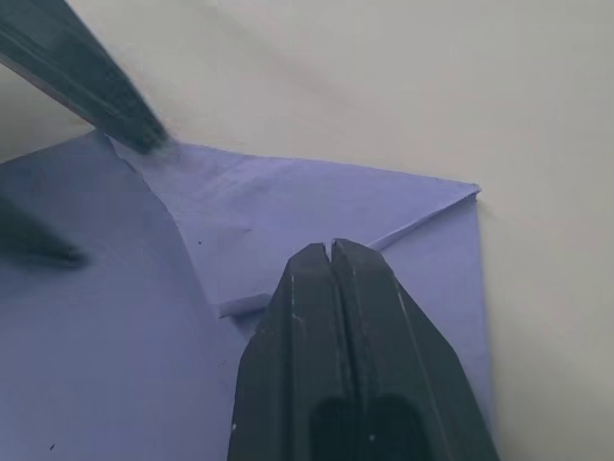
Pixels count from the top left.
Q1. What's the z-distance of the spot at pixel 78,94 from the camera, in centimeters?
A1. From the lens, the spot at pixel 78,94 is about 10 centimeters away.

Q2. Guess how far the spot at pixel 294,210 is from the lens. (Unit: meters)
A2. The estimated depth of the spot at pixel 294,210 from the camera is 0.12 meters.

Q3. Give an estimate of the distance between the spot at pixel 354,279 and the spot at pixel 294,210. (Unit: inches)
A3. The distance of the spot at pixel 354,279 from the spot at pixel 294,210 is about 2 inches.

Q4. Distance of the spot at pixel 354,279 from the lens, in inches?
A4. Measured from the camera, the spot at pixel 354,279 is 3 inches away.

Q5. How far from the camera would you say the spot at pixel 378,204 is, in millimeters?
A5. Measured from the camera, the spot at pixel 378,204 is 119 millimeters away.

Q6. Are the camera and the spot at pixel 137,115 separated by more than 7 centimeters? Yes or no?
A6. Yes

